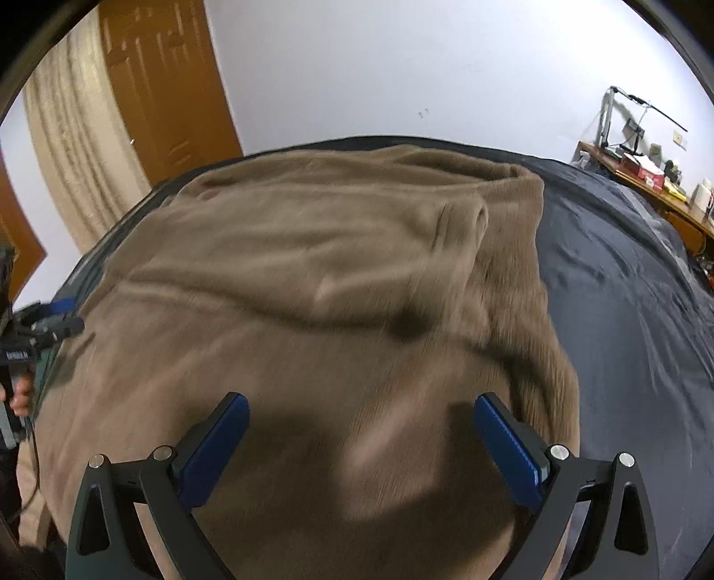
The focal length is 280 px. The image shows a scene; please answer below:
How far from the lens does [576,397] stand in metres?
0.10

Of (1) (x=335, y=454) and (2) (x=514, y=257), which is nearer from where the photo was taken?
(1) (x=335, y=454)

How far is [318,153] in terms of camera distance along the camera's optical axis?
1.098ft

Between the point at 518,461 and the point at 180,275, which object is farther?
the point at 180,275

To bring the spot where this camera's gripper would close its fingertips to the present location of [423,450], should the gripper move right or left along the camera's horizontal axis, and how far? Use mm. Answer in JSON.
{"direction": "right", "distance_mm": 29}

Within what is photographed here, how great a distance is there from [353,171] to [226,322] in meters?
0.23

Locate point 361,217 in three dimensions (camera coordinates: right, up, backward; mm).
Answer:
(2, 75, -208)

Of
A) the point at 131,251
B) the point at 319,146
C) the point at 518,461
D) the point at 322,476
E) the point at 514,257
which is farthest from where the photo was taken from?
the point at 319,146

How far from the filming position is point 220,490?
0.10 metres

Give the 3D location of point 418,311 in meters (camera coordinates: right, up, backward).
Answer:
(0.032, 0.000, -0.147)

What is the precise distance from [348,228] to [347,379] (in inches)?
4.49

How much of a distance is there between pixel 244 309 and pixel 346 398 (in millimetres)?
99

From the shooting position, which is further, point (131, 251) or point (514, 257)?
point (131, 251)

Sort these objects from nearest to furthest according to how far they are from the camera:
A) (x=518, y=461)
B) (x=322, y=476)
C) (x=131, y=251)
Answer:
(x=518, y=461) < (x=322, y=476) < (x=131, y=251)

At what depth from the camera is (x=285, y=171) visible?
0.33 meters

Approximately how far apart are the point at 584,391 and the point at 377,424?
137mm

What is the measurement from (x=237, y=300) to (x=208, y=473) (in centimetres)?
13.4

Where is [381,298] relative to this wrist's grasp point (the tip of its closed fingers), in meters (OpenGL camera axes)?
(0.012, 0.044, -0.024)

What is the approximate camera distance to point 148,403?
0.14 m

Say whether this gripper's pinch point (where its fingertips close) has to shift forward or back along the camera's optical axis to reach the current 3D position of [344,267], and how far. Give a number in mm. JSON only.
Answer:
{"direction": "forward", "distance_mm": 46}

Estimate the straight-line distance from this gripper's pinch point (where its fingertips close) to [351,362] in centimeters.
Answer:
2.3

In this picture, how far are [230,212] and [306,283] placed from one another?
0.15m

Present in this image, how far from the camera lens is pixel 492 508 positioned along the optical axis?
8.9cm

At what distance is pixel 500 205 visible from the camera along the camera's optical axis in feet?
0.68

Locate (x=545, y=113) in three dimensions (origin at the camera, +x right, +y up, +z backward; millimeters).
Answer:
(1051, 1114, -965)

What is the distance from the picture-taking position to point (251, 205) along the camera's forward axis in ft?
0.83

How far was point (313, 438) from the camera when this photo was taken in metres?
0.12
